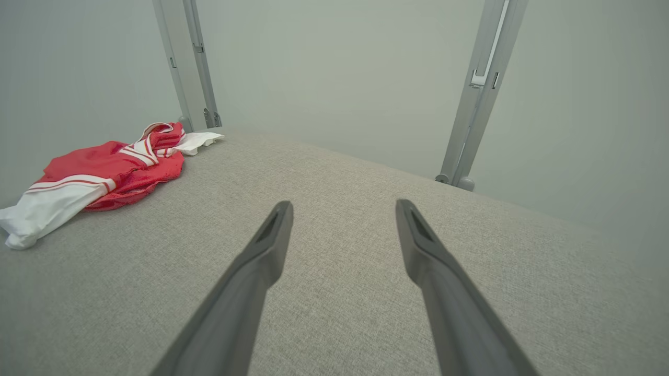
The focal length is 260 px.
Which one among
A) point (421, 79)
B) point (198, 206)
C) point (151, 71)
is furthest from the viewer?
point (151, 71)

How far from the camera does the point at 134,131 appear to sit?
84.6 centimetres

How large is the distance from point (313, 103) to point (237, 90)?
34.4 cm

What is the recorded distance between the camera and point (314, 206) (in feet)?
1.06

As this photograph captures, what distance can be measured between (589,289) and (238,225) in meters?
0.36

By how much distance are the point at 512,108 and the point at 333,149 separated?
460mm

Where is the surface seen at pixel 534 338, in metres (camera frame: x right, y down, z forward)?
(0.156, 0.118, 0.190)

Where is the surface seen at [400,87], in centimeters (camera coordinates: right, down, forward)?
(16.0, -23.2, 60.3)

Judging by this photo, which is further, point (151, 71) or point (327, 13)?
point (151, 71)

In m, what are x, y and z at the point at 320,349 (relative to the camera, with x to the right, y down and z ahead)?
(-0.009, 0.120, 0.185)

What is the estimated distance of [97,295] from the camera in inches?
8.68

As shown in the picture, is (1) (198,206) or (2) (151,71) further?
(2) (151,71)

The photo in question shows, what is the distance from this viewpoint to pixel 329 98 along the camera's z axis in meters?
0.72

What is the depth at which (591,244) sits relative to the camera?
0.918 feet

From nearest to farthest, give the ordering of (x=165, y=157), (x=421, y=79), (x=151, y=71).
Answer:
(x=165, y=157), (x=421, y=79), (x=151, y=71)

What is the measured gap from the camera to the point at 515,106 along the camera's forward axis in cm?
49.9

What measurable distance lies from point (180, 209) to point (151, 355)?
174mm

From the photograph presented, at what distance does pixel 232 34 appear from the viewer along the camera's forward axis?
81.9cm

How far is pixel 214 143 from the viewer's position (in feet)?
1.61

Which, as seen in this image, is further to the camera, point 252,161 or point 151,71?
point 151,71

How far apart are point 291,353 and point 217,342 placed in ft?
0.50

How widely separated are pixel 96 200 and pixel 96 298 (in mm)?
149

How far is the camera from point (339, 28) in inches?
24.39
